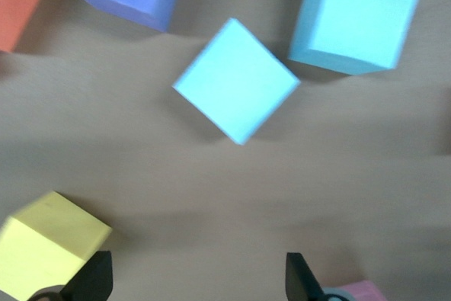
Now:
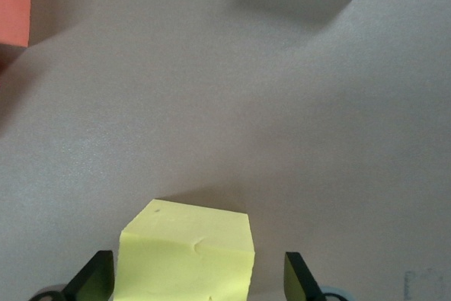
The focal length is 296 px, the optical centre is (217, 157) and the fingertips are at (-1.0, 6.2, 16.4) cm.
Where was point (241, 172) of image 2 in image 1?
[117, 202]
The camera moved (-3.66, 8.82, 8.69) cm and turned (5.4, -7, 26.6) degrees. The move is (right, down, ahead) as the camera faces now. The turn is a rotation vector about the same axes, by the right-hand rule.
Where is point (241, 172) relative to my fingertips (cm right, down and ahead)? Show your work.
In image 1: (117, 202)
Lens distortion: small
With the camera's turn undone = (117, 202) rotated by (-5.4, 7, -26.6) degrees = (189, 260)
Parallax in y = 260 - 172 = 88 px
Pixels from centre = 260 - 157 = 103 px
Depth = (focal length * move down - pixels from centre * move ahead) / parallax = (296 * 8.82 - 103 * 8.69) / 88 = (2610.72 - 895.07) / 88 = 1715.65 / 88 = 19.5 cm
Right of the camera = (x - centre x) * depth / focal length = (241 - 217) * 19.5 / 296 = 1.6 cm
Down from the camera = (y - centre y) * depth / focal length = (172 - 157) * 19.5 / 296 = 1.0 cm
Offset = (right, down, depth) - fingertips = (1.6, 1.0, 19.5) - (-1.0, 6.2, 16.4) = (2.6, -5.2, 3.1) cm
Would closing now pinch that exact spot? no
